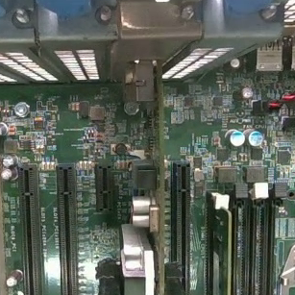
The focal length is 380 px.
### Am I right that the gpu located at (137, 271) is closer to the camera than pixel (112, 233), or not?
Yes.

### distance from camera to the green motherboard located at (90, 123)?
20.2 cm.

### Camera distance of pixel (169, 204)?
20.7 cm.

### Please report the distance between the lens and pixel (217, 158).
21.0 cm.

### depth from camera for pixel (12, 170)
19.6 cm.

